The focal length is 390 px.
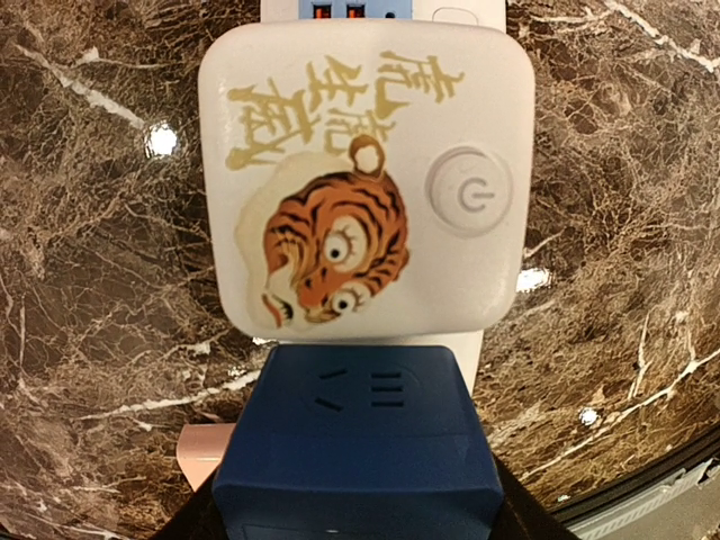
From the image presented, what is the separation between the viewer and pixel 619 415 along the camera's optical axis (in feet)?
0.713

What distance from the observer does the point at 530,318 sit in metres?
0.177

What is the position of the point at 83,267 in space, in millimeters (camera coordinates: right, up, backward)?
(-123, 2, -149)

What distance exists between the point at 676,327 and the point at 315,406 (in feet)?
0.825

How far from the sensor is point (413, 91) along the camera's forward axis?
0.175 ft

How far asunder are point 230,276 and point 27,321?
182mm

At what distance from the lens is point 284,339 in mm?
69

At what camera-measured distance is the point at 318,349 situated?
114 mm

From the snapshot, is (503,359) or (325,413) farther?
(503,359)

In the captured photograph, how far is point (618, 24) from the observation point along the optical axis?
0.125 m

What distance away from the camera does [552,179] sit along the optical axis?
152 mm

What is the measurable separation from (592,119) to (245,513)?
192 mm

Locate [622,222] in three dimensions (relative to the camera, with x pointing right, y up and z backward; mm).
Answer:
(138, 25, -162)

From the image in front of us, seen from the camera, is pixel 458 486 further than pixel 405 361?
No

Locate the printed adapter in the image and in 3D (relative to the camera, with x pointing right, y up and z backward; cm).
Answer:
(366,187), at (0.2, 1.3, -5.8)

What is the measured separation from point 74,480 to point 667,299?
0.424 meters

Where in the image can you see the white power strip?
(381, 9)

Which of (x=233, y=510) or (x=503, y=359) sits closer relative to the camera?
(x=233, y=510)

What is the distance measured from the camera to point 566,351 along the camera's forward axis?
188mm
